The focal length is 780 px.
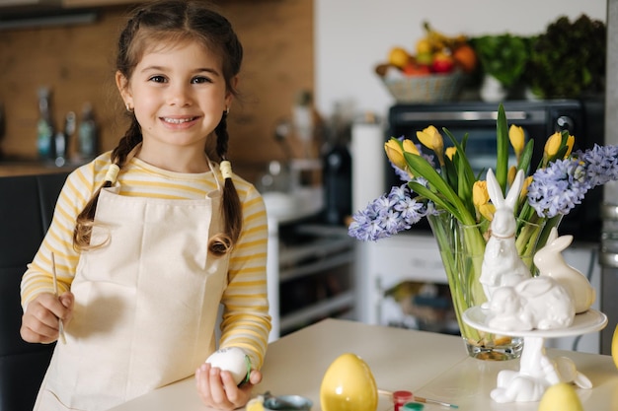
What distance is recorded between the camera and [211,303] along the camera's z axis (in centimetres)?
116

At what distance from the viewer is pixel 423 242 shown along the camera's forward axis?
8.33 ft

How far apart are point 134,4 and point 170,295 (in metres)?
2.57

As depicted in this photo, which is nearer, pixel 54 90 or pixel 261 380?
pixel 261 380

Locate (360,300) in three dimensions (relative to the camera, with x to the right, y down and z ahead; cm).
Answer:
(20, 36, 298)

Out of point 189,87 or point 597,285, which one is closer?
point 189,87

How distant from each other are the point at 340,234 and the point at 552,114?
0.85 m

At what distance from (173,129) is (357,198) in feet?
5.21

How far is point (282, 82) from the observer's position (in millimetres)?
3258

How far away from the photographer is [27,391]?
4.20 ft

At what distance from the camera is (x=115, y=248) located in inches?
44.0

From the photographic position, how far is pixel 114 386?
3.72ft

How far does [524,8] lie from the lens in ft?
8.98

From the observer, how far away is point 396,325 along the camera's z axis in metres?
2.72

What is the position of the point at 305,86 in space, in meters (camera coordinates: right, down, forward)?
(-0.01, -0.49, 3.21)

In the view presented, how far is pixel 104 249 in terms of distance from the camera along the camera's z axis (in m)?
1.12

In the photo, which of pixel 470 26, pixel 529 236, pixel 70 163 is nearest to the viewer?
pixel 529 236

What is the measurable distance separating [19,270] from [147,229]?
0.31 metres

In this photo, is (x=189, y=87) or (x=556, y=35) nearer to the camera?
(x=189, y=87)

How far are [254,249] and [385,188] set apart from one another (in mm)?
1479

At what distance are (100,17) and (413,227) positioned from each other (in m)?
2.00

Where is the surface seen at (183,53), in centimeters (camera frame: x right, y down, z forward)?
(-19, -23, 116)

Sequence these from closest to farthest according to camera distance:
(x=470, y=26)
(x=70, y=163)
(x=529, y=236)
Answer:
1. (x=529, y=236)
2. (x=470, y=26)
3. (x=70, y=163)
